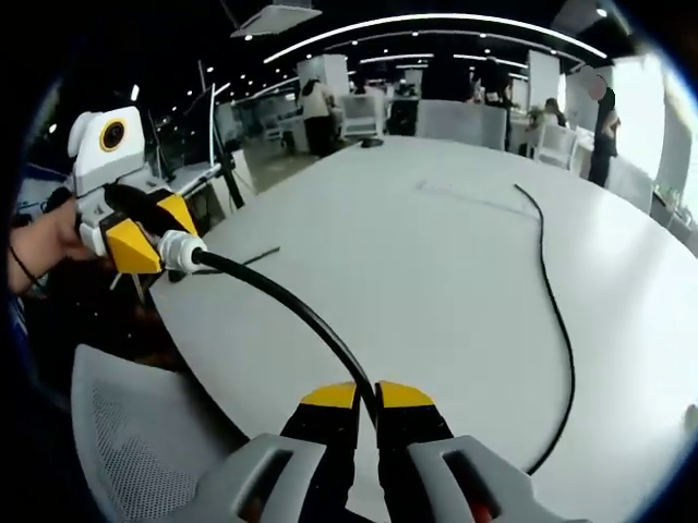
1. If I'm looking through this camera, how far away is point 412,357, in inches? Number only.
9.2
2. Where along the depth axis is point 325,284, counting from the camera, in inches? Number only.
13.1
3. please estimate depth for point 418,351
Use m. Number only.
0.238
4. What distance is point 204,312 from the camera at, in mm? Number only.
320
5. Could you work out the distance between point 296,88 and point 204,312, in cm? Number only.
606.7
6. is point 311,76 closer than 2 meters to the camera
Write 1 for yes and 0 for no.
0
